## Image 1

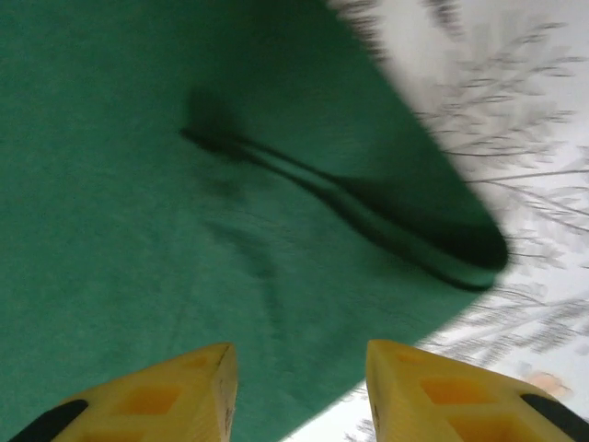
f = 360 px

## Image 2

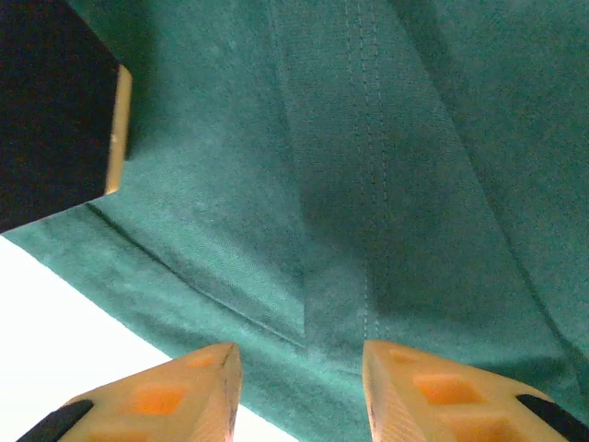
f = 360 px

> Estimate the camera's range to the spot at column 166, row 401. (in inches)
roughly 2.8 inches
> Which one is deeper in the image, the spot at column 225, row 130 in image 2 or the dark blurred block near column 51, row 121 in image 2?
the spot at column 225, row 130 in image 2
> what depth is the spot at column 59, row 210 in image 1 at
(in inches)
roughly 5.7 inches
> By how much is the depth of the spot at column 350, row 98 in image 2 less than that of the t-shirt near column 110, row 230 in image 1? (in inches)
1.8 inches
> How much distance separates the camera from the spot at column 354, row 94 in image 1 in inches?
roughly 4.0 inches
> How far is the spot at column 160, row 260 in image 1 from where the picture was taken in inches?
roughly 5.7 inches
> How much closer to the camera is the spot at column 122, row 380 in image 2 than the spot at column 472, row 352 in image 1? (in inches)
2.6 inches
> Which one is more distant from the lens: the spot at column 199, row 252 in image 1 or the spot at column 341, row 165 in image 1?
the spot at column 199, row 252 in image 1
